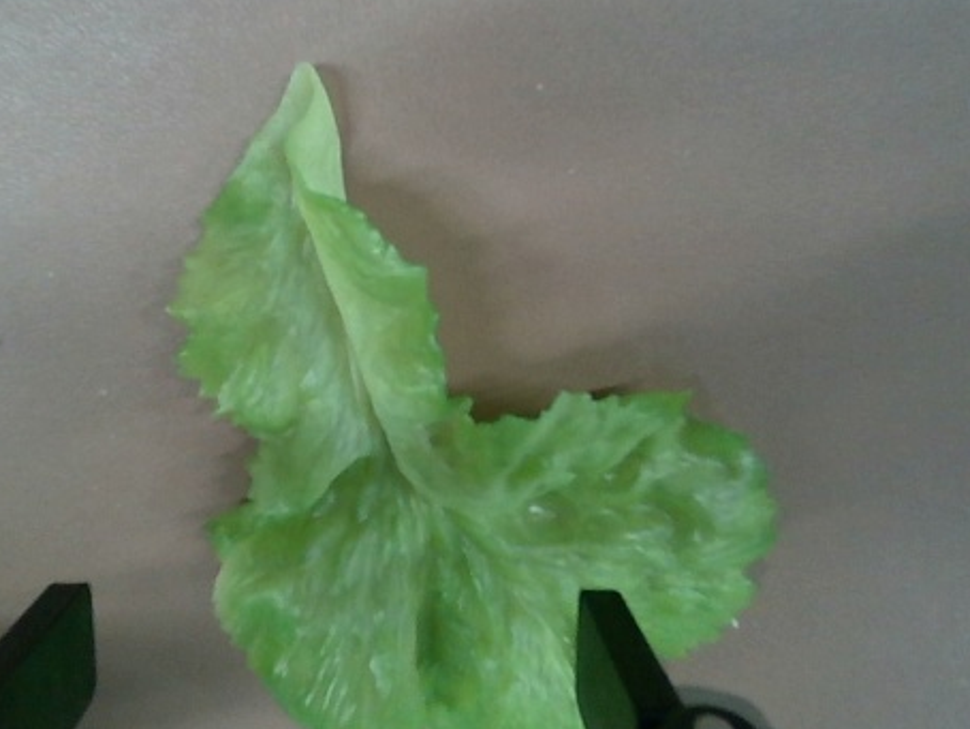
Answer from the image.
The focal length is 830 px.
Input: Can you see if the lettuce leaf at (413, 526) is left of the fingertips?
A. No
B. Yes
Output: A. No
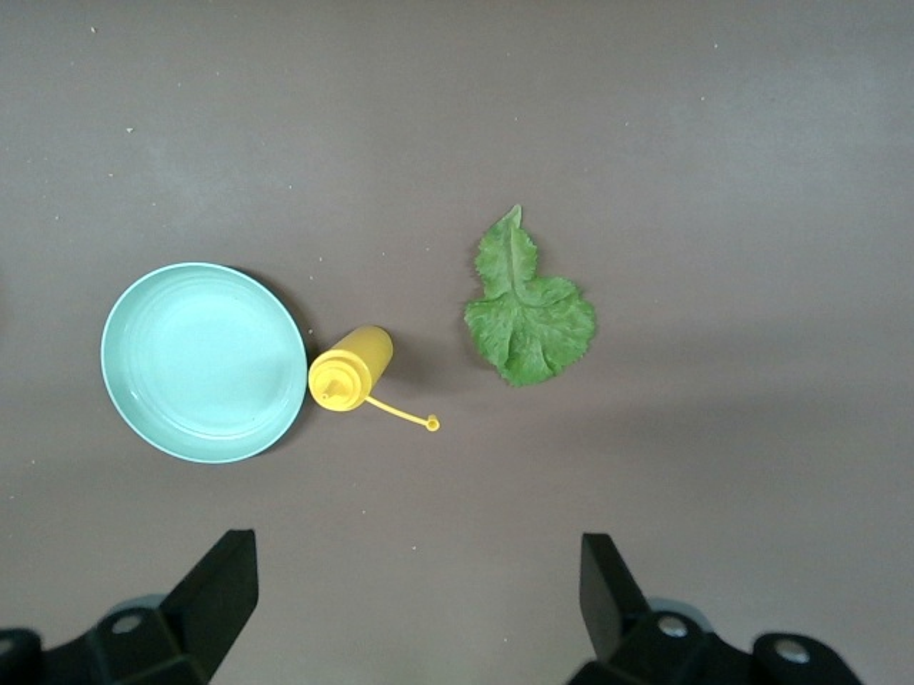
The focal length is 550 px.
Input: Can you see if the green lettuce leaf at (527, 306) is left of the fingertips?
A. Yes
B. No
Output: B. No
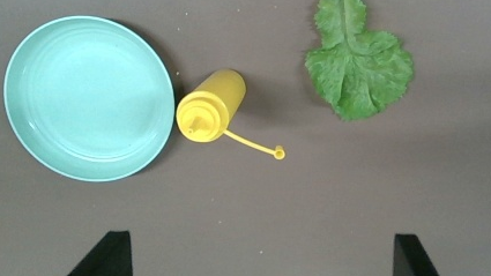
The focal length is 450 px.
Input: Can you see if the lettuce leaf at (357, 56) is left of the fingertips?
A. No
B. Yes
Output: A. No
